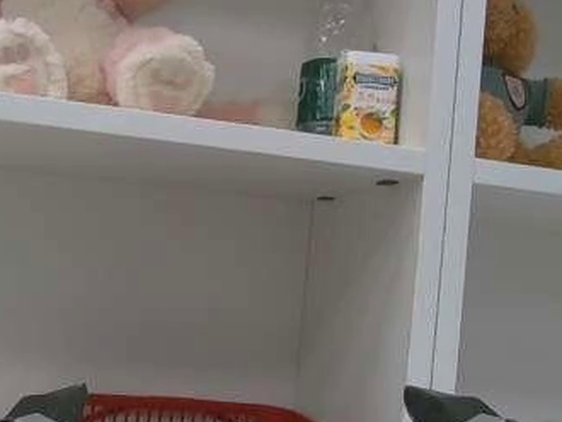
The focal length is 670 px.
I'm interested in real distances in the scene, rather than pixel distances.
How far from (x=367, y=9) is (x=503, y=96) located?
167mm

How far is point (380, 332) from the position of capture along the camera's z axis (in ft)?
1.70

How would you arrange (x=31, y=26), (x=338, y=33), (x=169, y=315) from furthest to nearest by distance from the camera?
(x=169, y=315), (x=338, y=33), (x=31, y=26)

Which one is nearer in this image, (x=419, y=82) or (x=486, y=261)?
(x=419, y=82)

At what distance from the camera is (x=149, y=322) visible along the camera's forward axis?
2.138 feet

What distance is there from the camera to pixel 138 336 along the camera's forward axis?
2.126 ft

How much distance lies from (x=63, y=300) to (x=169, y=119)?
0.28 meters

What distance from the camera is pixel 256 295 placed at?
685mm

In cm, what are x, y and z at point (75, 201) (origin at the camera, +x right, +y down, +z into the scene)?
(-20.2, -0.9, 63.9)

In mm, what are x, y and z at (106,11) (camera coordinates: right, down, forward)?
(-148, -169, 558)

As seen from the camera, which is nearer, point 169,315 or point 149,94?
point 149,94

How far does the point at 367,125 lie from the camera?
52.1 cm

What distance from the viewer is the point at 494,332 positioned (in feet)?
2.50

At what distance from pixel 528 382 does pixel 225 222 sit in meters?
0.39

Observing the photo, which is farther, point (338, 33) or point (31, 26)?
point (338, 33)

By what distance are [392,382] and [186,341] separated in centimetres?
24.6

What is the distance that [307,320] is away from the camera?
68.3 centimetres

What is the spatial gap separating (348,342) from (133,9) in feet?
1.12

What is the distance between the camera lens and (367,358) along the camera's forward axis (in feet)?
1.76

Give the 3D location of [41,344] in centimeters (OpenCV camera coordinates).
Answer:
(-23.2, 13.0, 62.1)

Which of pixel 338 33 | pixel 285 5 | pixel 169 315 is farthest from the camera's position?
pixel 285 5

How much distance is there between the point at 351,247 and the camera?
23.33 inches

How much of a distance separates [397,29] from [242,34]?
20.2cm
